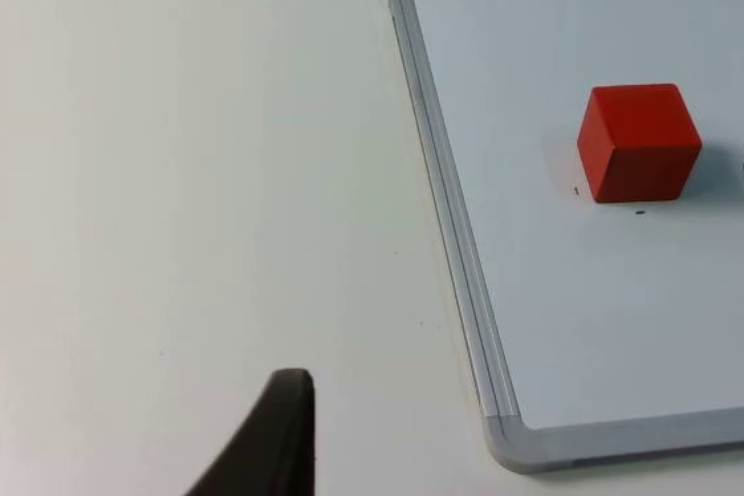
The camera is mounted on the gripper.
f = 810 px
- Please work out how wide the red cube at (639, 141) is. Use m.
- 0.074 meters
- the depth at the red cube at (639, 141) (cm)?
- Approximately 44.5 centimeters.
